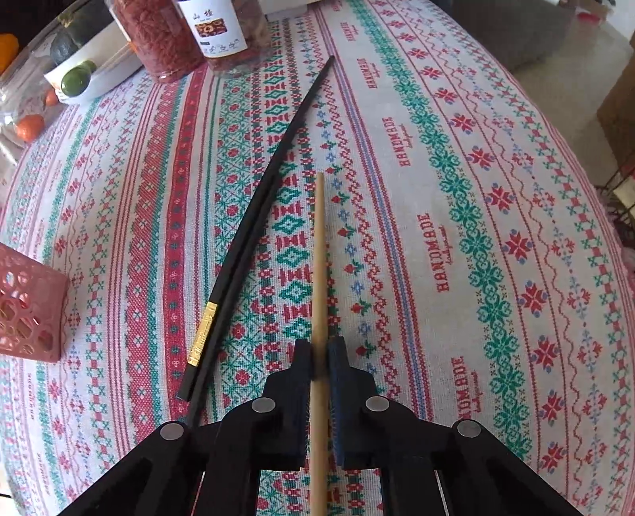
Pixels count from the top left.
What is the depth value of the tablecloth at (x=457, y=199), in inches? Roughly 5.5 in.
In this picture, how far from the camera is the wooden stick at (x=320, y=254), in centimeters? The camera is 13.7 cm from the wooden stick at (x=320, y=254).
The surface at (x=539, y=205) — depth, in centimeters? Depth: 13.2 cm.
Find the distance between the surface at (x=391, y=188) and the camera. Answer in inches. Looks like 5.8 in.
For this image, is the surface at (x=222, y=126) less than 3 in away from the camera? No.
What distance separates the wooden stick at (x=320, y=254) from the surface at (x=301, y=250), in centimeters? About 1.1 cm.
